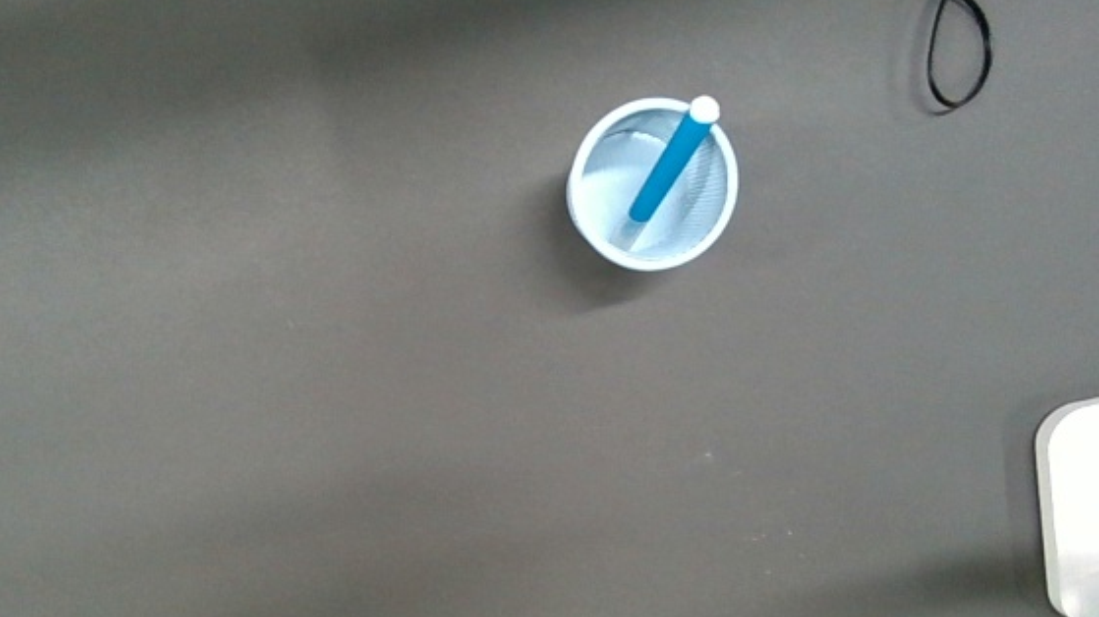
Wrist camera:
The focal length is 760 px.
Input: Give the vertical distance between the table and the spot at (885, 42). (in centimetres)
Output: 0.0 cm
